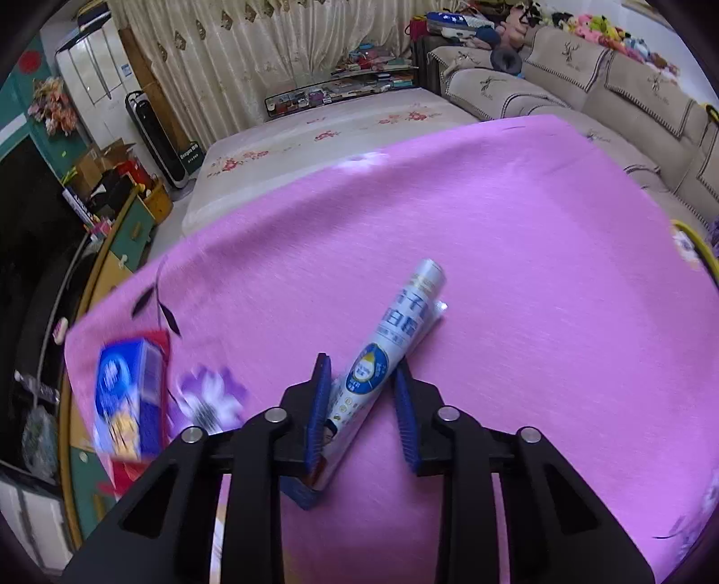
Q: depth check: the spot at pixel [481, 372] vs the purple flowered cloth near [517, 270], which is farther
A: purple flowered cloth near [517, 270]
Q: Is the gap between the camera and the spot at pixel [443, 459] smaller than 33 millimetres? Write 1 for yes and 0 for no.
A: 0
Q: The spot at pixel [163, 157] is how far from the camera (mm)?
A: 1445
